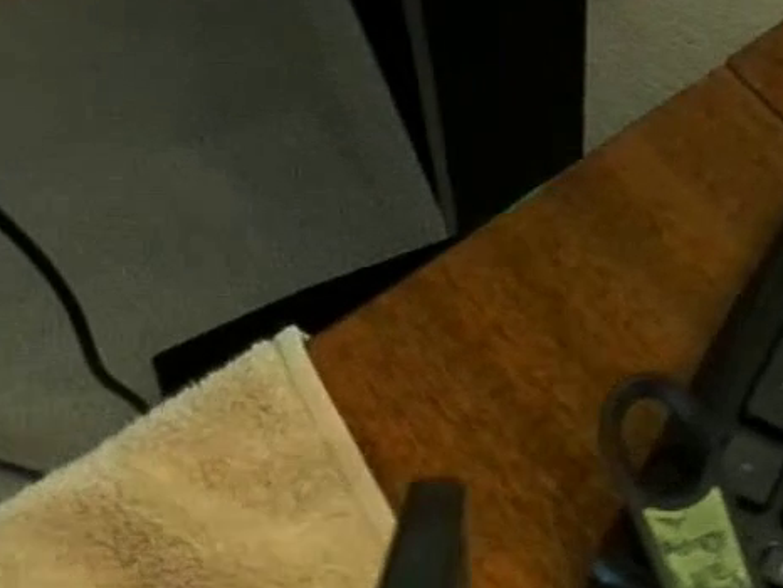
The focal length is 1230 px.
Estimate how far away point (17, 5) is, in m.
1.274
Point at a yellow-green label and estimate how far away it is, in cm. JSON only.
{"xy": [691, 533], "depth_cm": 25.7}
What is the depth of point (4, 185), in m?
1.199
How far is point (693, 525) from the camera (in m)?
0.258
